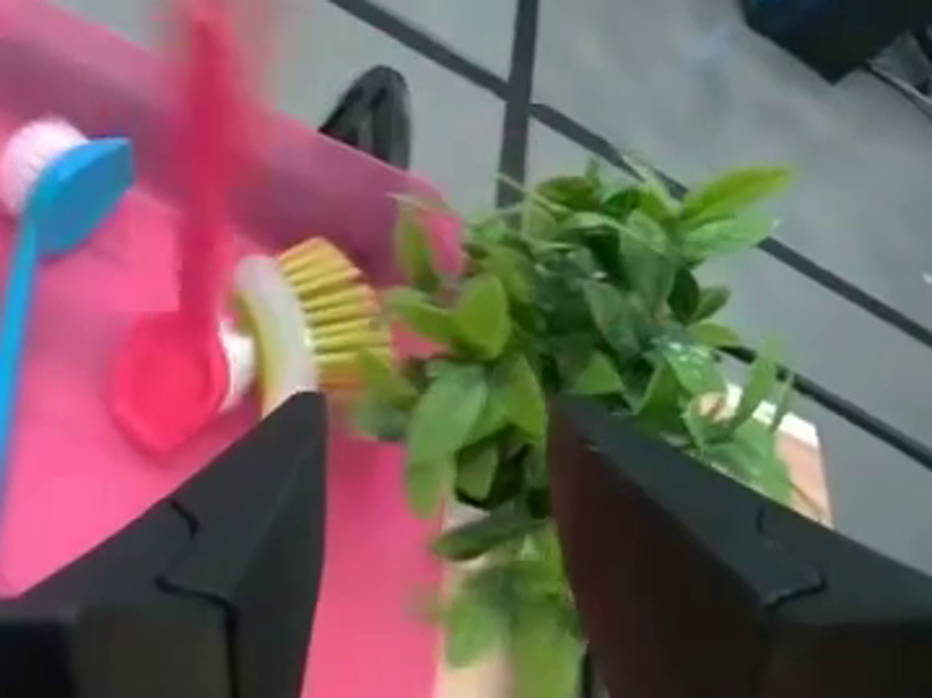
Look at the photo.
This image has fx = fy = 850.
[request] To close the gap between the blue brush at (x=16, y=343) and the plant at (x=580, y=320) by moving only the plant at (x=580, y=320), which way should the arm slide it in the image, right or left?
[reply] Left
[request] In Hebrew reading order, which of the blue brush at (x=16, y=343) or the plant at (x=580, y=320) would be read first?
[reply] The plant
